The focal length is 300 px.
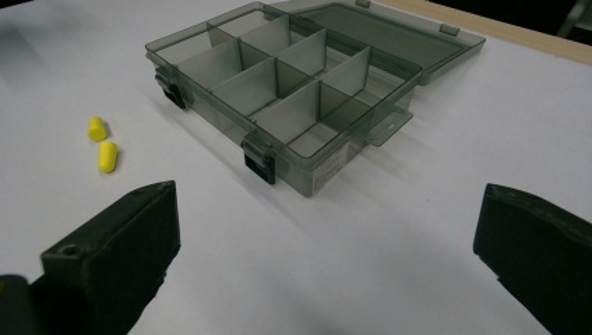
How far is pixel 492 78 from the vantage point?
0.282 metres

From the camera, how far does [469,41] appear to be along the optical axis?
1.047 feet

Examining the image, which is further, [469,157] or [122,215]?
[469,157]

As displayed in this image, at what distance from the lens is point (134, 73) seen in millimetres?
315

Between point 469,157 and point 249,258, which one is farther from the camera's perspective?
point 469,157

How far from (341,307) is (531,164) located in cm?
17.3

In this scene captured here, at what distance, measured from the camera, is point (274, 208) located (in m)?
0.200

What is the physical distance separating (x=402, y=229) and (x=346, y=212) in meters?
0.035

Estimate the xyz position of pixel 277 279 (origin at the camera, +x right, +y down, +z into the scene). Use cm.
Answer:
(-1.0, 6.3, 16.9)

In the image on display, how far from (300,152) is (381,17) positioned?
0.240m

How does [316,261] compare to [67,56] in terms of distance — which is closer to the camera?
[316,261]

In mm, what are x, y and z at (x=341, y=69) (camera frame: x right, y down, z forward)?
(36, -76, 236)

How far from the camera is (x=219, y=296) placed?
16.4cm

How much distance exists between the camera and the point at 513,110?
0.830 ft

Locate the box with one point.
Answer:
[293,90]

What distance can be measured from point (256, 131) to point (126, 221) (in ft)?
0.434

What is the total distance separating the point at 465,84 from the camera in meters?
0.279

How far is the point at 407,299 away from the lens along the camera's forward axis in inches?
6.28
